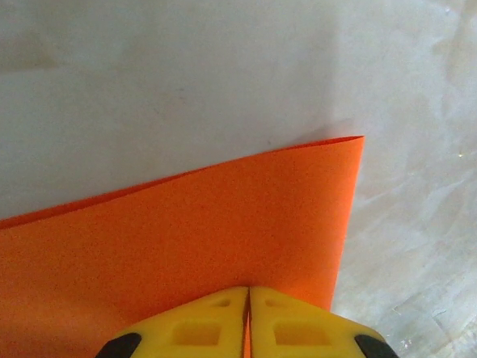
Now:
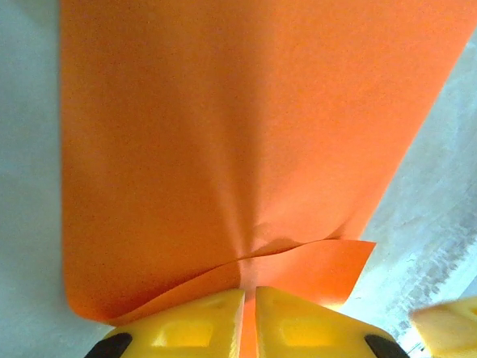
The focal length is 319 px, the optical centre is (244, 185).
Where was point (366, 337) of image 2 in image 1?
on the gripper
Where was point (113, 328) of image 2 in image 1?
on the gripper
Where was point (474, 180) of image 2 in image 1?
out of view
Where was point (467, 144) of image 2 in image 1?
[450, 225]
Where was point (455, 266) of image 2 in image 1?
out of view
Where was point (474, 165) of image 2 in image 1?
out of view
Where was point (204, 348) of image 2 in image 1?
on the gripper
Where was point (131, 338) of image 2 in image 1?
on the gripper
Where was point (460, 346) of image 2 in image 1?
out of view
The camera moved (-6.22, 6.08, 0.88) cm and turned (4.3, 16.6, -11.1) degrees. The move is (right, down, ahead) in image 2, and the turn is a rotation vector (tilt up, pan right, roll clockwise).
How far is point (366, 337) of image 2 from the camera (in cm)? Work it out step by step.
Same point in image 1: it moves with the camera, so can't triangulate
Estimated depth ≈ 6.2 cm
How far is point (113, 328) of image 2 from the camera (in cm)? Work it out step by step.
Same point in image 1: it moves with the camera, so can't triangulate
Estimated depth ≈ 6.8 cm
